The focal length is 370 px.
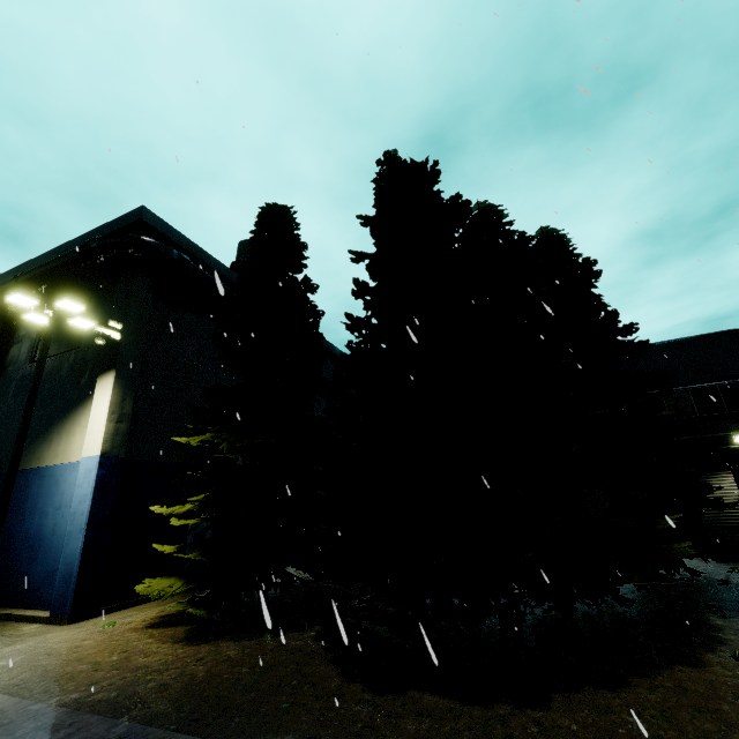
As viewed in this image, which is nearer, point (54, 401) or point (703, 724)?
point (703, 724)

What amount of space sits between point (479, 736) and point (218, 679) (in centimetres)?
499

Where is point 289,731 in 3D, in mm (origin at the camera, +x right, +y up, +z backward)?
(-1153, -5201, -5309)

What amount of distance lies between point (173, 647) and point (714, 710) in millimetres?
10522

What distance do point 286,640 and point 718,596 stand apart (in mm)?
11900

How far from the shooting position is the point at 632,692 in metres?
5.78

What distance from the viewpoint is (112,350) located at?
14.8 metres

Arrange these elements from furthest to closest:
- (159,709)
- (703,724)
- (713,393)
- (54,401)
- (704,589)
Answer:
(713,393), (54,401), (704,589), (159,709), (703,724)

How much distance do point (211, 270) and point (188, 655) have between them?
16.9 metres

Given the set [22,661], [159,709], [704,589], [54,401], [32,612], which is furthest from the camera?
[54,401]

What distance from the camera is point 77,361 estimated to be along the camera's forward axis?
1645 cm

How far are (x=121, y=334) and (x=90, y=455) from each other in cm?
480

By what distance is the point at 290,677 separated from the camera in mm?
7016

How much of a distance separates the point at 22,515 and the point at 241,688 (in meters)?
14.2

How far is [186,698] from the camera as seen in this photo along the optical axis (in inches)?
254

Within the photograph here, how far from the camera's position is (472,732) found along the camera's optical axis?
503cm

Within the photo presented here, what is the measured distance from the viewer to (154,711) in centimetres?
607

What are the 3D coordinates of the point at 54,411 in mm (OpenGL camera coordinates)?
(-13652, -1829, -16031)

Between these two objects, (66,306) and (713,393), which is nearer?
(66,306)

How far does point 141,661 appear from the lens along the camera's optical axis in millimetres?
8250

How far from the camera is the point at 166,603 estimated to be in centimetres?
1361

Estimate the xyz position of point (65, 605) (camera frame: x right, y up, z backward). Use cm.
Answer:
(-969, -752, -1177)

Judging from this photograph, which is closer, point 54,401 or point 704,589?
point 704,589
